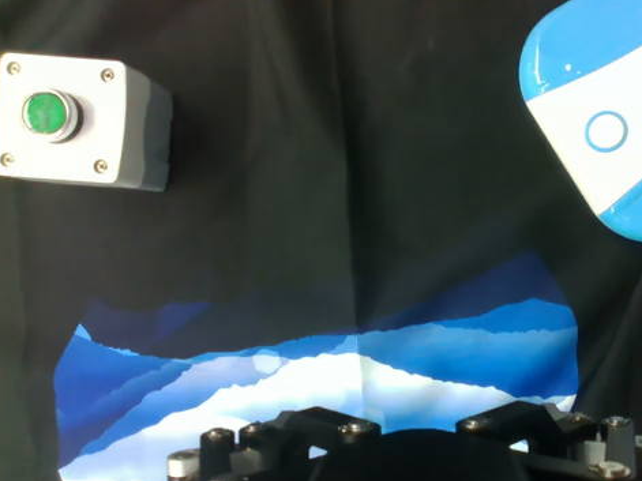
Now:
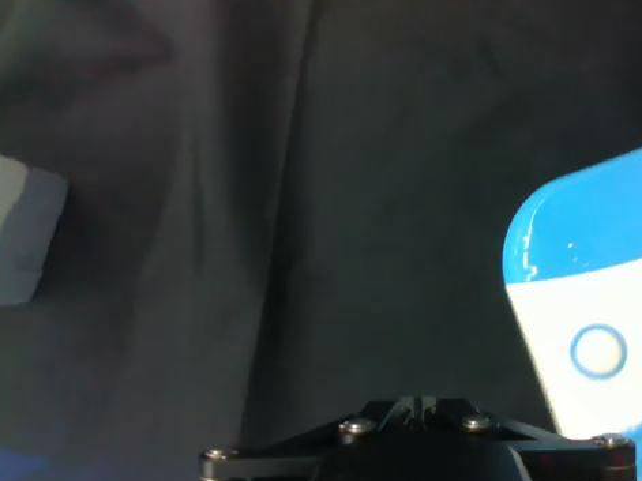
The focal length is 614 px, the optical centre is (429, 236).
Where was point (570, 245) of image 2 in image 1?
[570, 57]
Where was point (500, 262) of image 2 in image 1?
[518, 85]
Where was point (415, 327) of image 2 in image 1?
[462, 151]
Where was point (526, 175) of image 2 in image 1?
[525, 14]
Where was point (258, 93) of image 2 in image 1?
out of view
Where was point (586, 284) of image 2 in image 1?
[588, 83]
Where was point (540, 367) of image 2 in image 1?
[564, 158]
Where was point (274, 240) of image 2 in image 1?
[340, 105]
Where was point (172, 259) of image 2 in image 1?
[266, 136]
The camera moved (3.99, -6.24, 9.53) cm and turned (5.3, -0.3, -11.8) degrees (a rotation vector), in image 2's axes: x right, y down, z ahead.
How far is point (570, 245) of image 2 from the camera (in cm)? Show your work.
Match in image 1: (570, 57)
Lens distortion: small
Corrected for the turn = (570, 57) rotated by (-5.3, 0.3, 11.8) degrees = (598, 149)
Disparity in y = 149 - 245 = -96 px
Pixels from centre = 149 - 236 = -87 px
Depth = (focal length * move down - pixels from centre * move ahead) / disparity = (614 * (-6.24) - (-87) * 9.53) / (-96) = (-3831.36 - (-829.11)) / (-96) = -3002.25 / (-96) = 31.3 cm
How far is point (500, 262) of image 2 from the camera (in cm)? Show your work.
Match in image 1: (518, 85)
Lens distortion: small
Corrected for the turn = (518, 85) rotated by (-5.3, 0.3, 11.8) degrees = (543, 165)
Disparity in y = 165 - 262 = -97 px
Pixels from centre = 165 - 236 = -71 px
Depth = (focal length * move down - pixels from centre * move ahead) / disparity = (614 * (-6.24) - (-71) * 9.53) / (-97) = (-3831.36 - (-676.63)) / (-97) = -3154.73 / (-97) = 32.5 cm
